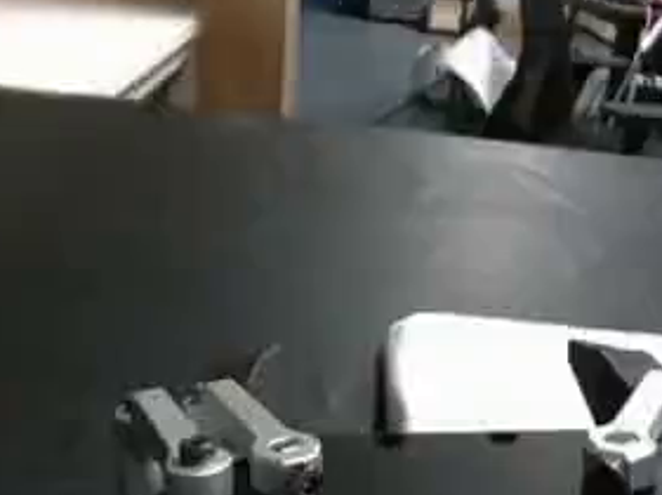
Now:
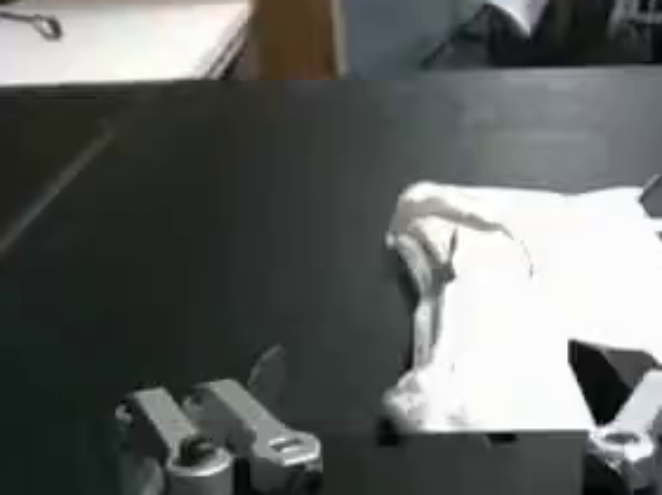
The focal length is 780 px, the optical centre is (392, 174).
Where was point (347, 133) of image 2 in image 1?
[272, 191]
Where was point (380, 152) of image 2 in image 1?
[311, 222]
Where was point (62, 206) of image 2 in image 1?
out of view
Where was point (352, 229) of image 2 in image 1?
[251, 333]
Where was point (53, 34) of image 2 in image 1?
out of view
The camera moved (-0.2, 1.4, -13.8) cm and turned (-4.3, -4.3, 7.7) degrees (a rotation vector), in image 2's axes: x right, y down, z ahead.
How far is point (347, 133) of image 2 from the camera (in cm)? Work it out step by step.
Match in image 1: (272, 191)
Lens distortion: small
Corrected for the turn = (272, 191) rotated by (4.3, 4.3, -7.7) degrees = (331, 145)
Shift in x = 331 - 347 = -16 px
Pixels from centre = 331 - 392 = -61 px
Depth = (focal length * move right - pixels from centre * move ahead) / shift = (780 * (-0.2) - (-61) * (-13.8)) / (-16) = (-156 - 841.8) / (-16) = -997.8 / (-16) = 62.4 cm
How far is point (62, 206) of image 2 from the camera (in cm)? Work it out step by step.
Match in image 1: out of view, so can't triangulate
Depth by eye ~ 51.7 cm
